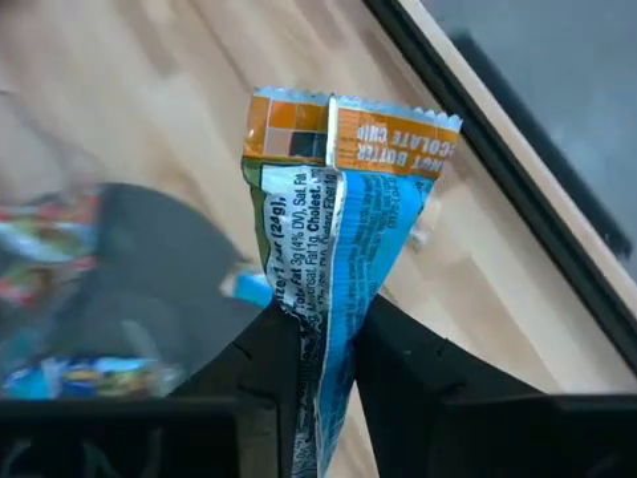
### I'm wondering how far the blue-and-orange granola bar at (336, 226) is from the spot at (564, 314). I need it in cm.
That's roughly 35.0 cm.

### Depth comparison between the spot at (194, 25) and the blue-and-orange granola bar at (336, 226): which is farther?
The farther one is the spot at (194, 25).

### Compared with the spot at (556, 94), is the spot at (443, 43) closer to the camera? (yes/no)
yes

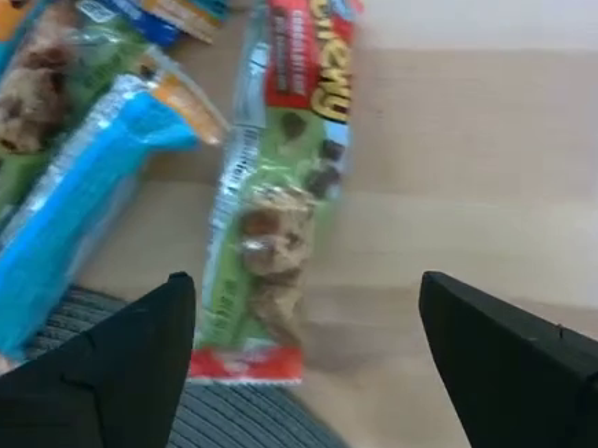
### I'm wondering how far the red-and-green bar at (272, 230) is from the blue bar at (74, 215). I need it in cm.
That's roughly 5.9 cm.

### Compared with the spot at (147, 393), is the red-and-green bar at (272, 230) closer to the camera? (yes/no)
no

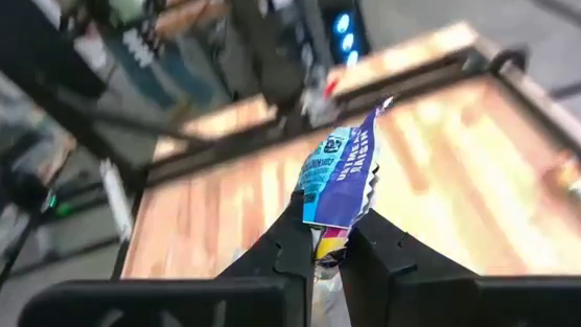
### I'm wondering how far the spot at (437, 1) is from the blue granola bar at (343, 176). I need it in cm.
That's roughly 285.9 cm.

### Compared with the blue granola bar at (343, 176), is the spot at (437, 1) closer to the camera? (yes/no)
no

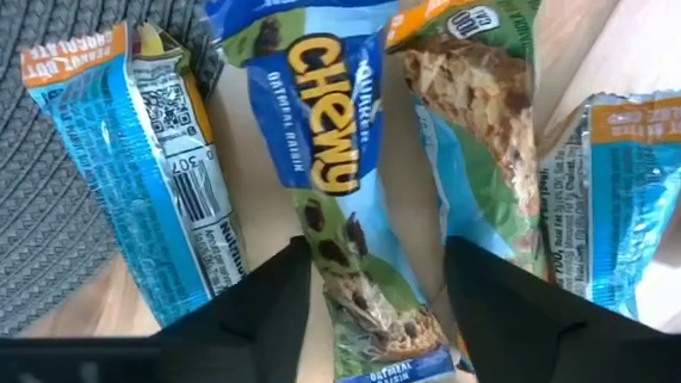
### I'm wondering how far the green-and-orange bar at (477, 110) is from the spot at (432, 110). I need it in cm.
That's roughly 1.0 cm.

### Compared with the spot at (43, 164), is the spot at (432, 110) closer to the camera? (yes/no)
yes

